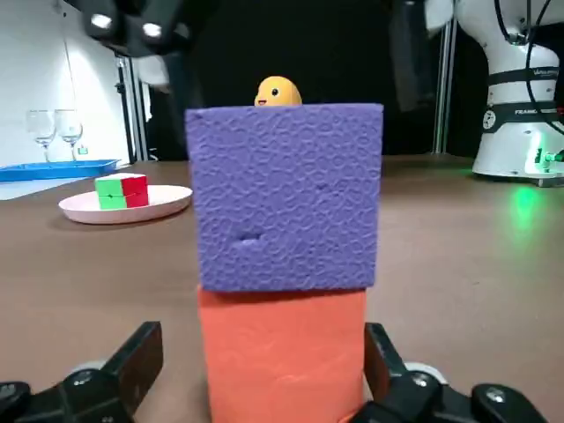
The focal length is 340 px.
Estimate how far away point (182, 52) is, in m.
0.224
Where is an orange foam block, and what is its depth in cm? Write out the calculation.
Pixel: (282, 353)
Edge pixels: (205, 354), (363, 354)
Size in the image = 363 - 205 = 158 px
Real size ~ 5.8 cm
Depth = focal length * real size / size in the image = 340 * 5.8 / 158 = 12.5 cm
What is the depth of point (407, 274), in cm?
27.2
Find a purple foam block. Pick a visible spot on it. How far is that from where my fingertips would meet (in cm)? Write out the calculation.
Where the fingertips would meet: pixel (265, 327), depth ~ 15.6 cm
Purple foam block: pixel (286, 198), depth ~ 10.9 cm
Ahead = object depth - fingertip depth = 10.9 - 15.6 = -4.7 cm
Right of the fingertips ~ 0.9 cm
Down from the fingertips ~ -5.6 cm
Total distance = sqrt(ahead**2 + right**2 + down**2) = sqrt((-4.7)**2 + 0.9**2 + (-5.6)**2) = 7.4 cm
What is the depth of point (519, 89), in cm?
63.2
